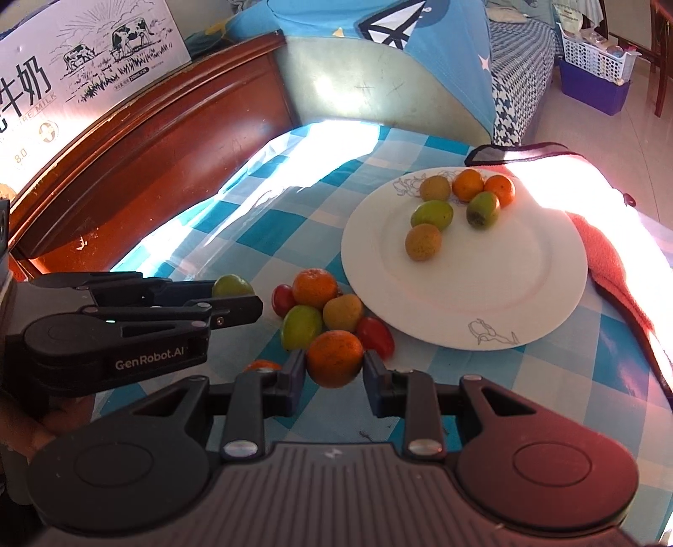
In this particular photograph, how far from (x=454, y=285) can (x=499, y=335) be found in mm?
56

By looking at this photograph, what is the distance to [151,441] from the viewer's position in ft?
0.171

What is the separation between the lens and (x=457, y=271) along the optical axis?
0.222 meters

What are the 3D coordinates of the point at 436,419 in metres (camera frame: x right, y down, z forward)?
(0.025, 0.033, 0.067)

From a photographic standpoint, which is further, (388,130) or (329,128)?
(329,128)

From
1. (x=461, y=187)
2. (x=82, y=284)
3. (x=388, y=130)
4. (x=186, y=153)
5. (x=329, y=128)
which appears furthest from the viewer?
(x=329, y=128)

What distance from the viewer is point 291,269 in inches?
10.66

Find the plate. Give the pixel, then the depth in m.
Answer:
(525, 294), 0.191 m

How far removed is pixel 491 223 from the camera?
230 mm

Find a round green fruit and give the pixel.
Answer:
(231, 285)

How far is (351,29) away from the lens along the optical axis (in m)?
0.300

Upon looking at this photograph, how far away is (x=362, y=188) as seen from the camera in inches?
12.86

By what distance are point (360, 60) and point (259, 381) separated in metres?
0.412

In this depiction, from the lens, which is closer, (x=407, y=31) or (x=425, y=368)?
(x=425, y=368)

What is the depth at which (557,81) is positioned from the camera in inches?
44.48

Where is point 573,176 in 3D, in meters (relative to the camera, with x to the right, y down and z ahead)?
(0.233, -0.102, 0.223)

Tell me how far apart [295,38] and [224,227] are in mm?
306

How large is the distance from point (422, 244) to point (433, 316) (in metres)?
0.057

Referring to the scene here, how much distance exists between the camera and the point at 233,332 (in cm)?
24.3
